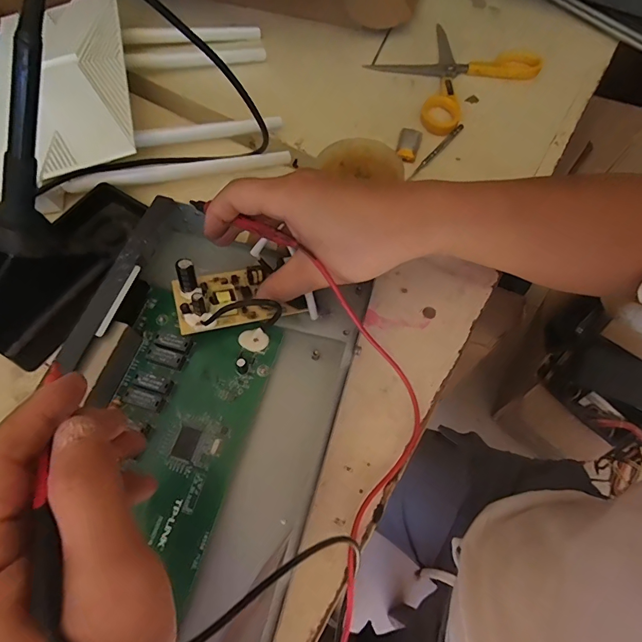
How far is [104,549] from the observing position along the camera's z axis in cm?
13.0

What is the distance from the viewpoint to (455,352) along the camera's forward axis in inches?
12.00

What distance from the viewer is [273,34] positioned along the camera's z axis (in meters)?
0.480

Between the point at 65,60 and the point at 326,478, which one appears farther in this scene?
the point at 65,60

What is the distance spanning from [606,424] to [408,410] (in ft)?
2.152

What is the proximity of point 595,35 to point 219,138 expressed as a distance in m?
0.460

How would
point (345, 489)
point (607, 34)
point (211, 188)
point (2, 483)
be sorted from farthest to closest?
1. point (607, 34)
2. point (211, 188)
3. point (345, 489)
4. point (2, 483)

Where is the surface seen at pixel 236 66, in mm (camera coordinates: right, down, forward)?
(-92, -277, 446)

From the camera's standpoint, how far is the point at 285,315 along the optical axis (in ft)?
1.010

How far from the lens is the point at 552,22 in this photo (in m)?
0.496

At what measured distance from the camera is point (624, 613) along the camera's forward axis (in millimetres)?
210

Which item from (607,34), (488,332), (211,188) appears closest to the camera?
(211,188)

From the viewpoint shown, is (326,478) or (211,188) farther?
(211,188)

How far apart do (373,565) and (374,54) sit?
3.156 feet

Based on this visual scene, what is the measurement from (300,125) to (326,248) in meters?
0.275

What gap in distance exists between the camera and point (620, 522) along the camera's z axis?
0.791 ft

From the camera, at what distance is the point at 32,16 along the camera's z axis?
207mm

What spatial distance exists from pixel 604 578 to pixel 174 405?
10.84 inches

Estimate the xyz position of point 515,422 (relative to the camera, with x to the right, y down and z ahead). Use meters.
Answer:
(0.473, 0.247, 0.994)

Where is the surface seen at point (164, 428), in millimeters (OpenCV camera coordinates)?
(-103, 71, 270)

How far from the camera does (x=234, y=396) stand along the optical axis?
280mm

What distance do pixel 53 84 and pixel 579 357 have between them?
0.905 m

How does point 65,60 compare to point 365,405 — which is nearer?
point 365,405
